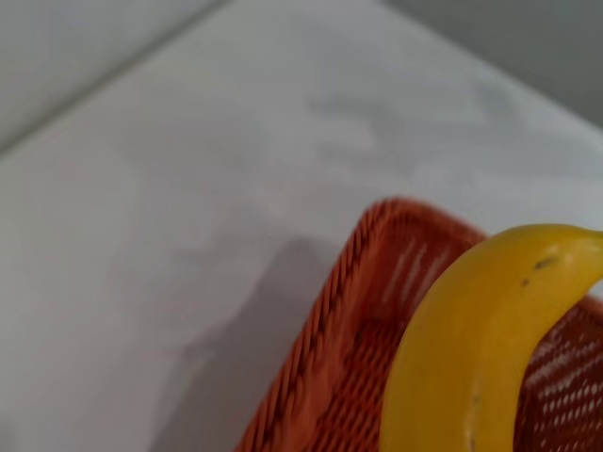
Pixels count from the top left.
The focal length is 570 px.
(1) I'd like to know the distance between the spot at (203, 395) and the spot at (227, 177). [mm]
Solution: 215 mm
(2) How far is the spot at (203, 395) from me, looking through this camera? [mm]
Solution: 432 mm
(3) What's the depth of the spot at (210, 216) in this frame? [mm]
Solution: 526 mm
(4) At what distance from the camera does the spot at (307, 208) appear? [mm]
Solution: 561 mm
